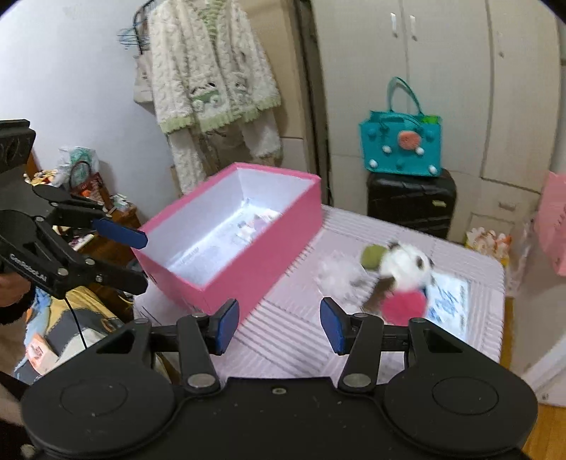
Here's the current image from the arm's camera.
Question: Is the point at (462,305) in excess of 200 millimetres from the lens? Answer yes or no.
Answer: Yes.

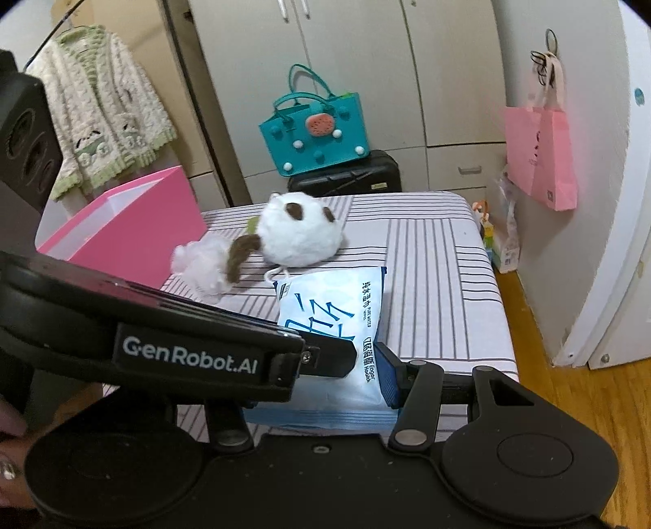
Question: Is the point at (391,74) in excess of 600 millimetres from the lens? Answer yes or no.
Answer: Yes.

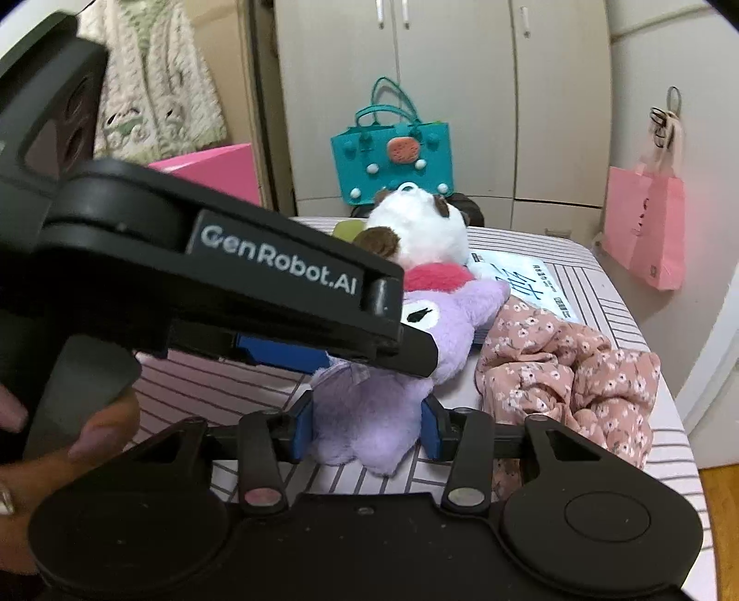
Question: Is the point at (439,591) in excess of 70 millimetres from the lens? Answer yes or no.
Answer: No.

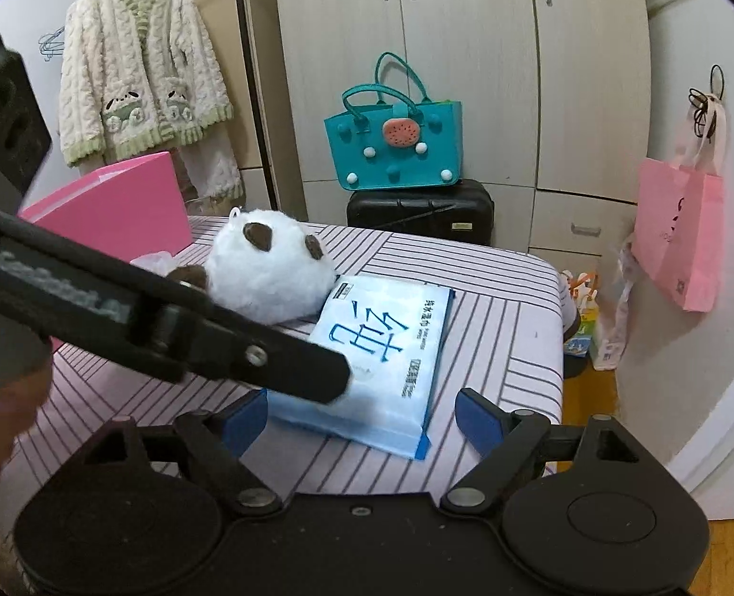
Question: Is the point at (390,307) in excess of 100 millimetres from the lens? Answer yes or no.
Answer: Yes.

